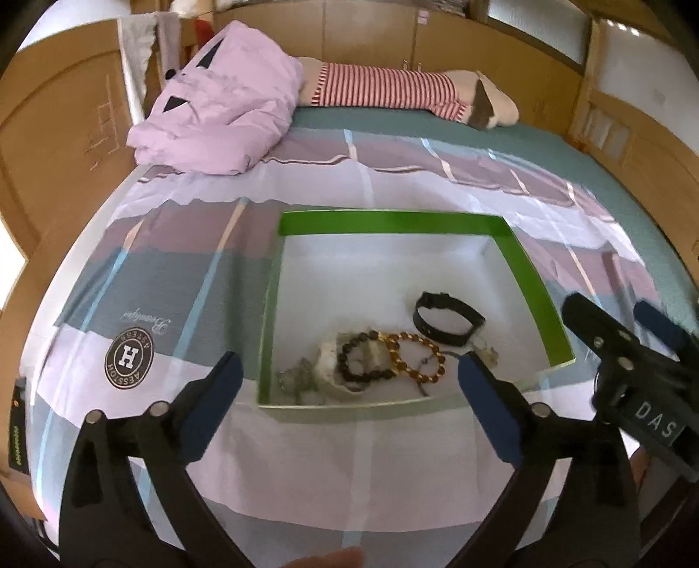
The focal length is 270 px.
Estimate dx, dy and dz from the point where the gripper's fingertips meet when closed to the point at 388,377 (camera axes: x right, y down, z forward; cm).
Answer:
(3.3, 5.0, 8.6)

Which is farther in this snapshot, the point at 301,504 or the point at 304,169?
the point at 304,169

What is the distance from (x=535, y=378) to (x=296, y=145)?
24.08 inches

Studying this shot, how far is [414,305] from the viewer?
0.971ft

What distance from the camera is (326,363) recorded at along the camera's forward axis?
0.210 meters

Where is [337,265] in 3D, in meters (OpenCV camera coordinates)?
(-0.015, -0.015, 0.327)

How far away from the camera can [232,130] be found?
45.0cm

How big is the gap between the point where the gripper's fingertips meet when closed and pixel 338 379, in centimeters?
10.5

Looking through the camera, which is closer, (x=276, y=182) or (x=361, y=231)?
(x=361, y=231)

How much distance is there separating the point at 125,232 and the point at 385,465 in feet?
1.695

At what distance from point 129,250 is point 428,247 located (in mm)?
459

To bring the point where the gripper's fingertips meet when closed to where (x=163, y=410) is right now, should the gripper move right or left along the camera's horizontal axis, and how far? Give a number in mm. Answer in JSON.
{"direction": "left", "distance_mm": 52}

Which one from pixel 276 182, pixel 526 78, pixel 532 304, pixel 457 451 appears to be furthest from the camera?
pixel 526 78

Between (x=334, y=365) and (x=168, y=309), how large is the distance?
22.0 centimetres

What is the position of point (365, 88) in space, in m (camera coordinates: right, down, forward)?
(0.055, -0.648, 0.757)

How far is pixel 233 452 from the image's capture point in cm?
18.4

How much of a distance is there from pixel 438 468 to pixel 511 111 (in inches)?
45.69

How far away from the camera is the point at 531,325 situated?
0.245 metres

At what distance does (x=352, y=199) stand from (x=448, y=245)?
0.579 ft

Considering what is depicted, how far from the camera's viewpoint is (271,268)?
0.231 m

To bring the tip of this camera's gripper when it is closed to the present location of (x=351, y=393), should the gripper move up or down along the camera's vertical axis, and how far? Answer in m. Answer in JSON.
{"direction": "down", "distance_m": 0.060}

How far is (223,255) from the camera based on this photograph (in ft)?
1.067

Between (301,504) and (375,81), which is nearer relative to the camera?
(301,504)

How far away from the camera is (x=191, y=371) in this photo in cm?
23.0

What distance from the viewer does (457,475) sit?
0.584 ft

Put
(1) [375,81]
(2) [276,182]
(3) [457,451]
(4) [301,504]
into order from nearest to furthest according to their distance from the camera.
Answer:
(4) [301,504] → (3) [457,451] → (2) [276,182] → (1) [375,81]

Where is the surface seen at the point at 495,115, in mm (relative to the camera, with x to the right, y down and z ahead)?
(532, -592, 740)
